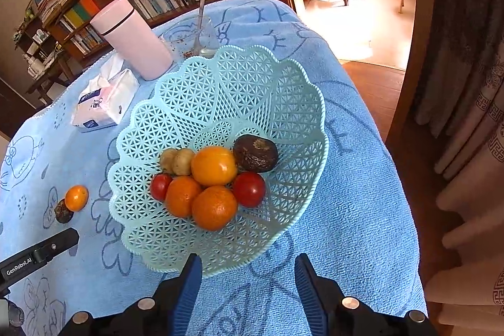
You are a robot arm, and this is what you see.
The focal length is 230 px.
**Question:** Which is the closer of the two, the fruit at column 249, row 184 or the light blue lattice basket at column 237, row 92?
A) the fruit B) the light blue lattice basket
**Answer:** A) the fruit

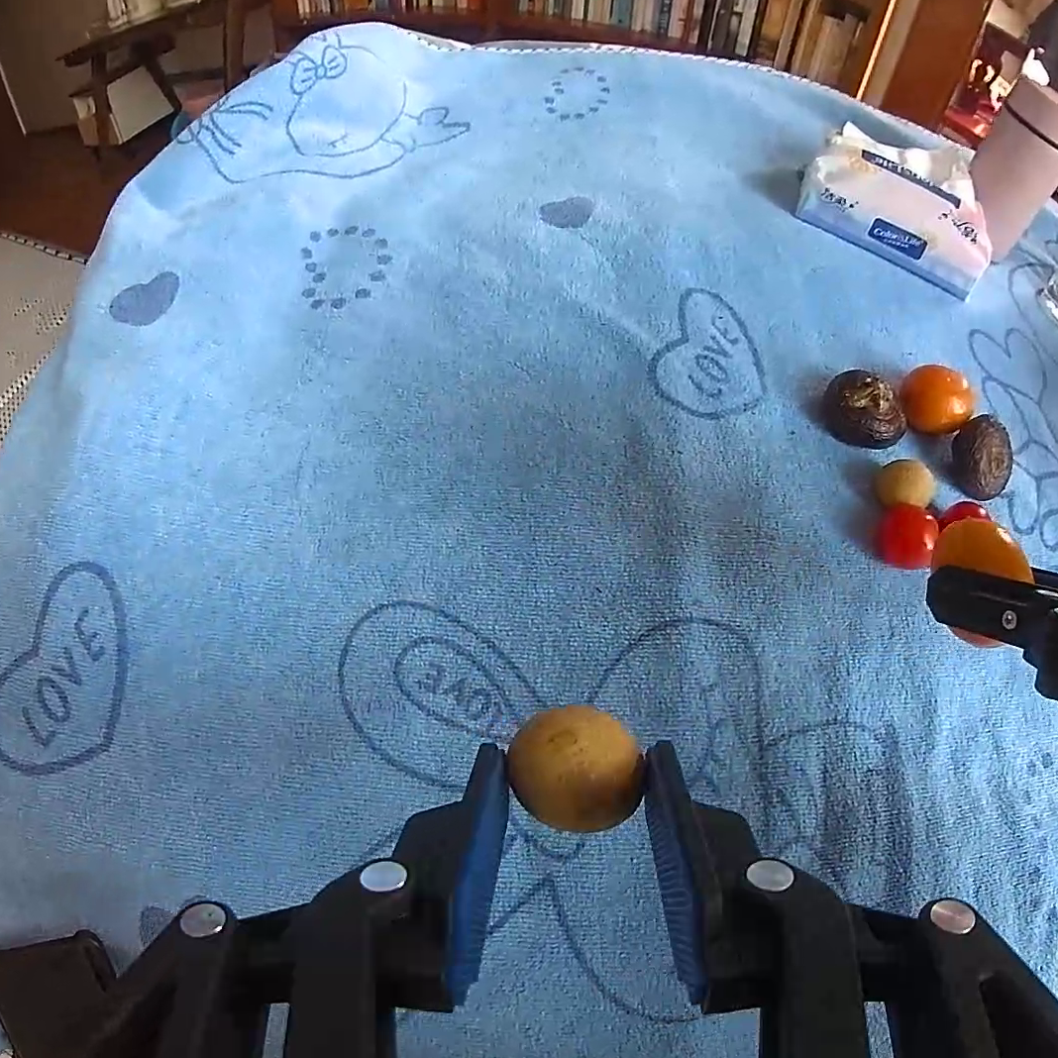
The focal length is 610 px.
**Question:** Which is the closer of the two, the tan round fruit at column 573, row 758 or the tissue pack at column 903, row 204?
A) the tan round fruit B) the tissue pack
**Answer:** A) the tan round fruit

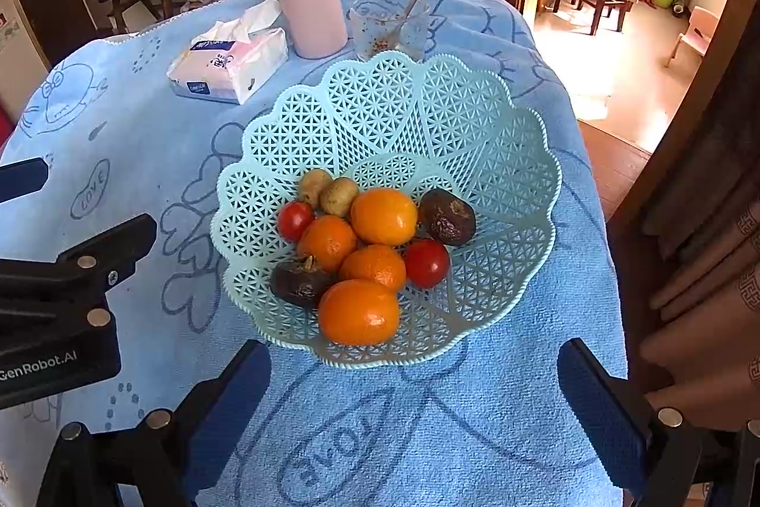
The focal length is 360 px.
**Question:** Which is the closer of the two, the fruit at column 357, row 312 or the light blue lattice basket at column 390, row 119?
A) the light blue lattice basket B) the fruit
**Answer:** B) the fruit

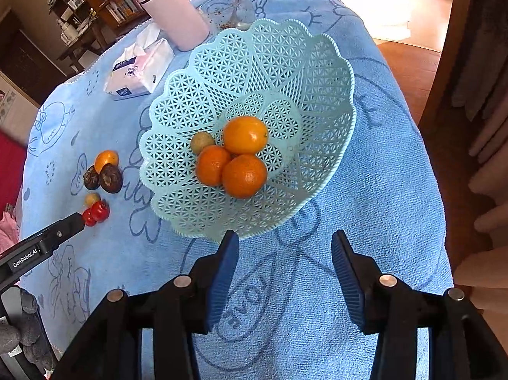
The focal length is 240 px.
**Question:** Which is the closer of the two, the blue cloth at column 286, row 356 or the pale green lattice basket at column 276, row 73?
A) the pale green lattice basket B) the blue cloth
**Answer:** B) the blue cloth

